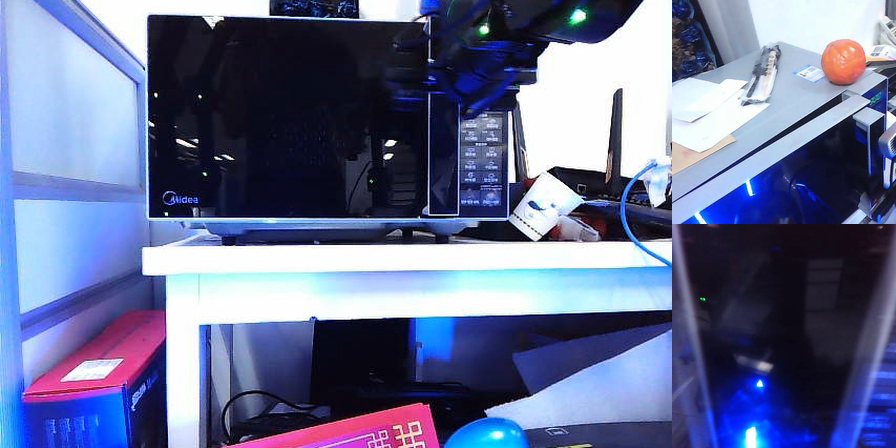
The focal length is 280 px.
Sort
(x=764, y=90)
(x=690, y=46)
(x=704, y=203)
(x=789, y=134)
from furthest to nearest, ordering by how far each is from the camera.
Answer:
(x=690, y=46)
(x=764, y=90)
(x=789, y=134)
(x=704, y=203)

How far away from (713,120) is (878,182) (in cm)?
26.7

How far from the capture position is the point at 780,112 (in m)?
0.45

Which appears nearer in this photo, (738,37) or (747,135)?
(747,135)

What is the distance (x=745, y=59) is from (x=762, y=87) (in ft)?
0.53

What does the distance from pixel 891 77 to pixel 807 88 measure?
0.41m

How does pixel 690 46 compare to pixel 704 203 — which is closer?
pixel 704 203

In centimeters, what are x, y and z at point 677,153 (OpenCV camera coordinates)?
(-14.6, 5.7, 40.9)

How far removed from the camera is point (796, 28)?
868mm

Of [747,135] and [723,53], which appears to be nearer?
[747,135]

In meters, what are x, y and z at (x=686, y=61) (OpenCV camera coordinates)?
(-0.245, -0.128, 0.740)

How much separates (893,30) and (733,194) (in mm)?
996

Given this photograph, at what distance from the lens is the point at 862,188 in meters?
0.45

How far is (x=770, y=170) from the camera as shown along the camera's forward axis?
0.36 m

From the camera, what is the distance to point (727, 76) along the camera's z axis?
0.59 m

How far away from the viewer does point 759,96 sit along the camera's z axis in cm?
48.5

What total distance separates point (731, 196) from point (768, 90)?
20.7cm

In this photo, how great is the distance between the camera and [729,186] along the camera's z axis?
0.34 meters

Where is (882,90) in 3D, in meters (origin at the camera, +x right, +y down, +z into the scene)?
(0.177, -0.037, 0.493)

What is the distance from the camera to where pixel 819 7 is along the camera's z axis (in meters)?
0.89

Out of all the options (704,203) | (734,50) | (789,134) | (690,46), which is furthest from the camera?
(734,50)

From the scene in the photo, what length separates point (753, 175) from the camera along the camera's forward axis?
0.35m

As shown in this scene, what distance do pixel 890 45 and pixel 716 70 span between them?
765mm
